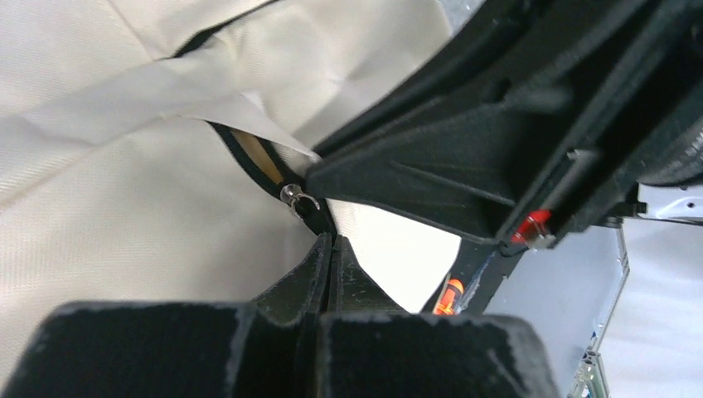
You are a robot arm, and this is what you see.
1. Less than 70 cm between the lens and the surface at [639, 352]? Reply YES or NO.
NO.
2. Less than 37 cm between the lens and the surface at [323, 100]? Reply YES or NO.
YES.
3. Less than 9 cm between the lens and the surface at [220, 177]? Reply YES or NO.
NO.
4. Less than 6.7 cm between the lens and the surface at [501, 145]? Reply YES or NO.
NO.
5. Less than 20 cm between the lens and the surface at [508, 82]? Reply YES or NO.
YES.
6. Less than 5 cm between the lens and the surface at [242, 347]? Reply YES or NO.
YES.
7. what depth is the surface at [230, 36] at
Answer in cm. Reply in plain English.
The surface at [230, 36] sits 18.3 cm from the camera.
